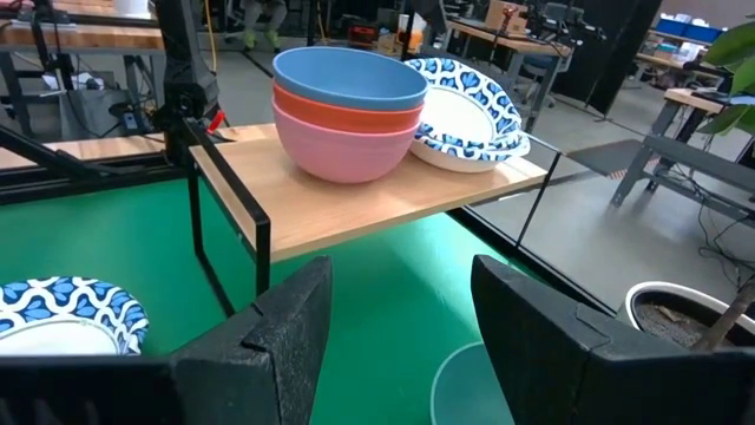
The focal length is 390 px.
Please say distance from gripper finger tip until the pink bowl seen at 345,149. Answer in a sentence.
Right now, the pink bowl seen at 345,149 is 242 mm from the gripper tips.
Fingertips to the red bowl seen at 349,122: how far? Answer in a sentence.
Measured at the fingertips, my distance to the red bowl seen at 349,122 is 234 mm.
